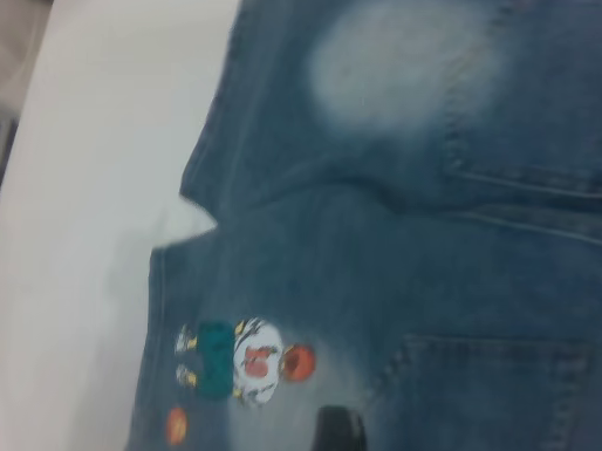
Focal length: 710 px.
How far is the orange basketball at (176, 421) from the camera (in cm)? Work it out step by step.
Physical size ≈ 2.8 cm
Edge pixels: (176, 408), (176, 444)
Size in the image = 444 − 408 = 36 px
Distance = focal length × physical size ÷ size in the image = 710 × 2.8 ÷ 36 = 55.2 cm
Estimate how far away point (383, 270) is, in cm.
42.9
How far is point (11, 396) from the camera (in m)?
0.775
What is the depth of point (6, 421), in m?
0.772
